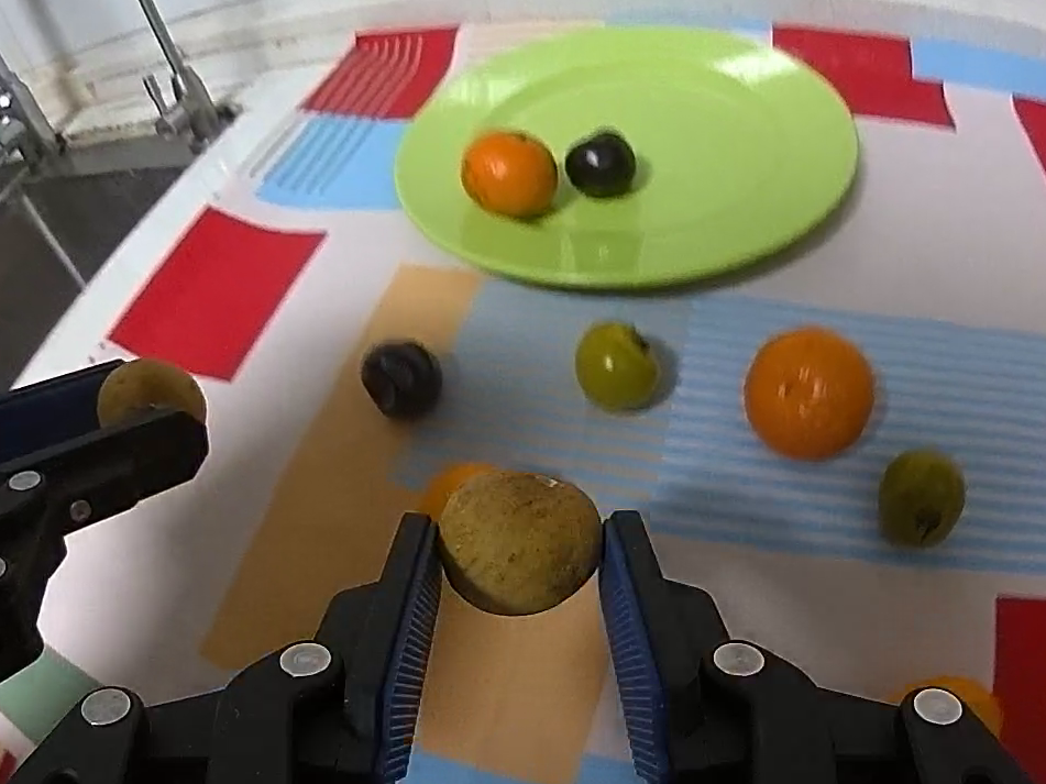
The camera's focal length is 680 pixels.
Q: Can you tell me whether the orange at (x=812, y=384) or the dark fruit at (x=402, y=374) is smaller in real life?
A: dark fruit
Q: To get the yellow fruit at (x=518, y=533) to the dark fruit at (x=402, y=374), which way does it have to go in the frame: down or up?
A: up
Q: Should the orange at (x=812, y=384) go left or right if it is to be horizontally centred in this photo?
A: left
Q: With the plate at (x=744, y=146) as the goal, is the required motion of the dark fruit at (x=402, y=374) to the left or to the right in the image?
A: right
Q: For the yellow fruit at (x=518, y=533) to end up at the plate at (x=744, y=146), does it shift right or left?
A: right
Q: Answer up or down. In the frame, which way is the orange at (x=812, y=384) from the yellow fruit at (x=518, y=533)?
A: up
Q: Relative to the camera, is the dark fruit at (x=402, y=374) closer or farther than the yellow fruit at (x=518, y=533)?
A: farther
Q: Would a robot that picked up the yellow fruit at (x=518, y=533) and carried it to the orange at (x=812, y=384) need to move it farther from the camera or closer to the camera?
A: farther
